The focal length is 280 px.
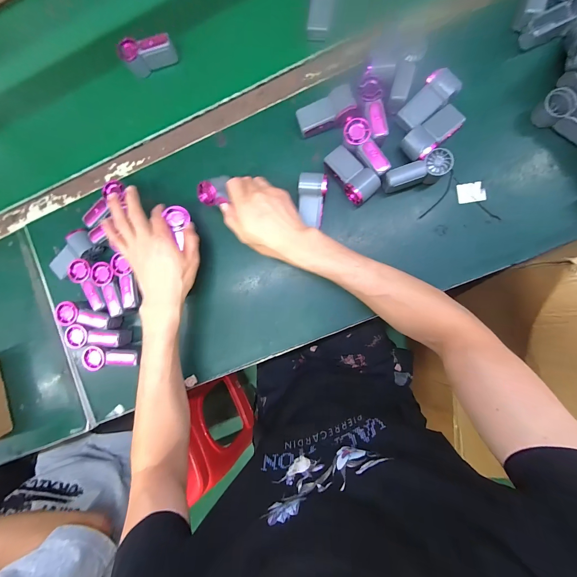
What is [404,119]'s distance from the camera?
16.85 inches

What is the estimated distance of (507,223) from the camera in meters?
0.43

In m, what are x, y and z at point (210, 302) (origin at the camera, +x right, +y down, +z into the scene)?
(-0.142, 0.026, 0.502)

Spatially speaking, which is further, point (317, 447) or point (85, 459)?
point (85, 459)

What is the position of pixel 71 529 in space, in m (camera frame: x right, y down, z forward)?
(-0.323, 0.359, 0.412)

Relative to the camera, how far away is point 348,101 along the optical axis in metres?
0.43

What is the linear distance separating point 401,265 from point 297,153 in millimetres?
257

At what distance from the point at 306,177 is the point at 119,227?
29.2 centimetres

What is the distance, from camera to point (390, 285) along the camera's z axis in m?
0.37

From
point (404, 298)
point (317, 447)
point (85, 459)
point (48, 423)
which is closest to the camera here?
point (404, 298)

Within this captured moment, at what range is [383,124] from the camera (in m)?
0.42

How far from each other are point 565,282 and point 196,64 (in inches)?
28.56

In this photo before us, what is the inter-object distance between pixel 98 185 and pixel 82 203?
0.05 metres

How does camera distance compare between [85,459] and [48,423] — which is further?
[85,459]

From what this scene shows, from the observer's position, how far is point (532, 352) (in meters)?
0.42

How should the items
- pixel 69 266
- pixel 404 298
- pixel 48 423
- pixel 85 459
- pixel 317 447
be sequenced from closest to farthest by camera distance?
pixel 404 298 → pixel 317 447 → pixel 69 266 → pixel 48 423 → pixel 85 459

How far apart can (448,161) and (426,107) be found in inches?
3.72

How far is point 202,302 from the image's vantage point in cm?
50.4

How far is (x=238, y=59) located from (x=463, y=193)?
0.50 metres

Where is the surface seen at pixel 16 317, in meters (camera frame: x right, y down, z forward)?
(-0.522, 0.056, 0.530)

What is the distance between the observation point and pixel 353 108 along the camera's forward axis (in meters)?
0.43

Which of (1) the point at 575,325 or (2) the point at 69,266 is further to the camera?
(2) the point at 69,266

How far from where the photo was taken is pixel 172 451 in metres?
0.39
